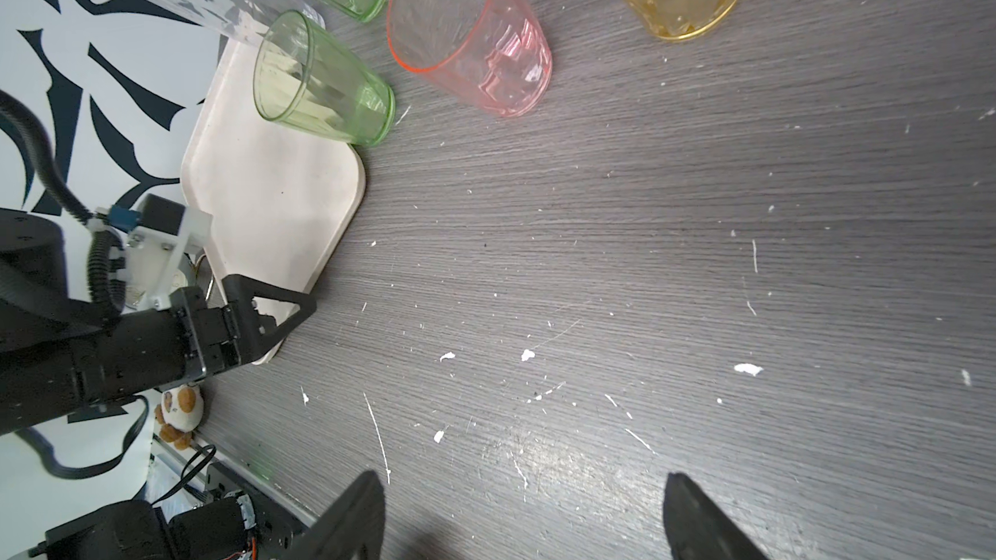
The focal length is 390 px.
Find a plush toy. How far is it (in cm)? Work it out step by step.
Position in the image: (178, 413)
Edge pixels: (159, 405), (199, 422)
Apparent size = √((199 - 159)² + (422 - 405)²) = 43 px
Real size ≈ 5.7 cm
Depth = focal length × real size / apparent size = 390 × 5.7 / 43 = 51.7 cm
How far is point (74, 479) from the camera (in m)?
0.531
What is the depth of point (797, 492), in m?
0.193
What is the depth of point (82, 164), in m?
0.511
